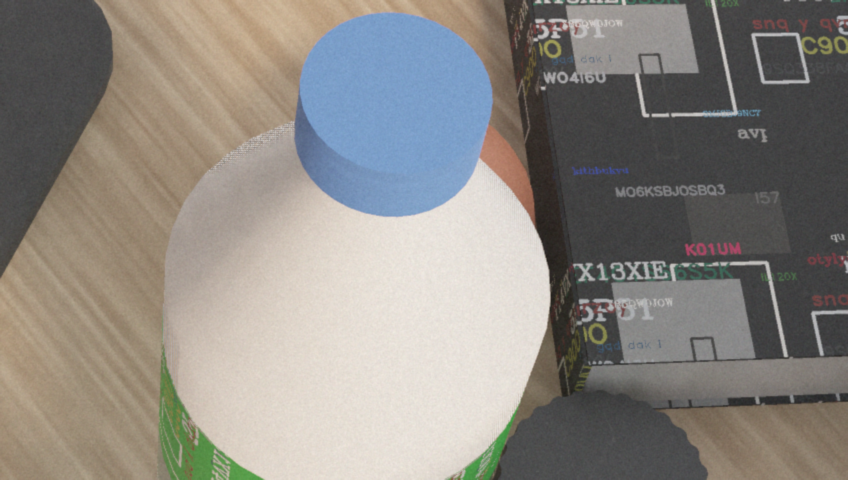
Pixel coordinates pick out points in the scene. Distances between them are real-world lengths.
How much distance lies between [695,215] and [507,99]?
0.230 ft

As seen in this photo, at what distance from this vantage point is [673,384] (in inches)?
20.59

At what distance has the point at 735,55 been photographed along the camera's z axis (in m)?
0.554

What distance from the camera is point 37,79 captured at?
0.544 m

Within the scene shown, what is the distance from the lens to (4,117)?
53.7cm

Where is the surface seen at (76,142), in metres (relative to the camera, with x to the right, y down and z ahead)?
(-0.089, -0.025, 0.545)

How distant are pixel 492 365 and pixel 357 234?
0.041 m

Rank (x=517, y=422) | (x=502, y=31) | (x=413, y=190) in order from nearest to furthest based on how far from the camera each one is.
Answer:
1. (x=413, y=190)
2. (x=517, y=422)
3. (x=502, y=31)

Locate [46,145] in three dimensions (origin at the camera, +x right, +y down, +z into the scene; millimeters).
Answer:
(-95, -24, 535)

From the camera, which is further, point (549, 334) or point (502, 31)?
point (502, 31)

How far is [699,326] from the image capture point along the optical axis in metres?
0.512

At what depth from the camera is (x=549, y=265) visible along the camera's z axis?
1.767ft

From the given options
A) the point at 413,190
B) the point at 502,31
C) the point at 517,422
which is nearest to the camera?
the point at 413,190

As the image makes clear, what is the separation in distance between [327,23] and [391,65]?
0.813ft

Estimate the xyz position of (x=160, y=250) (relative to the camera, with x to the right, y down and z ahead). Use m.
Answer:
(-0.066, 0.003, 0.535)

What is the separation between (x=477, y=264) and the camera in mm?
355

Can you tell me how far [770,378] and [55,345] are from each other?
0.176 metres

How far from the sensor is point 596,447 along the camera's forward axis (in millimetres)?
507

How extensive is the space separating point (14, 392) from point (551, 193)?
141 mm

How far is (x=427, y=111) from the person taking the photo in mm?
328

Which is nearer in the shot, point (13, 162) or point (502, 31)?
point (13, 162)

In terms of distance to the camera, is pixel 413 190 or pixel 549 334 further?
pixel 549 334
